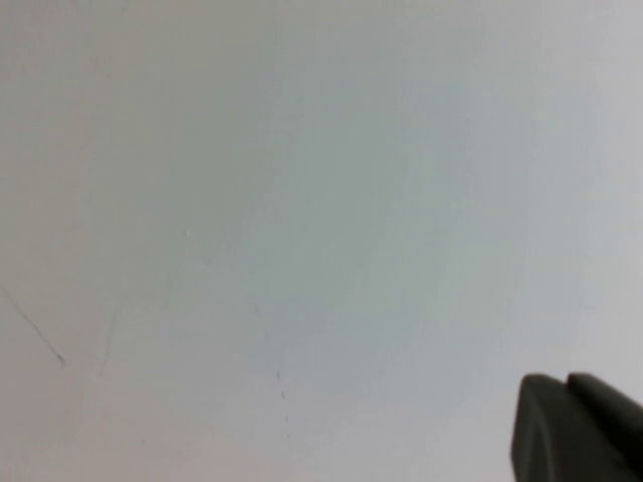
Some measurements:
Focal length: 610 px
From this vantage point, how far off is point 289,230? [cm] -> 56.6
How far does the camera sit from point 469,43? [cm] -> 54.9
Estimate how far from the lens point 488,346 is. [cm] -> 59.0
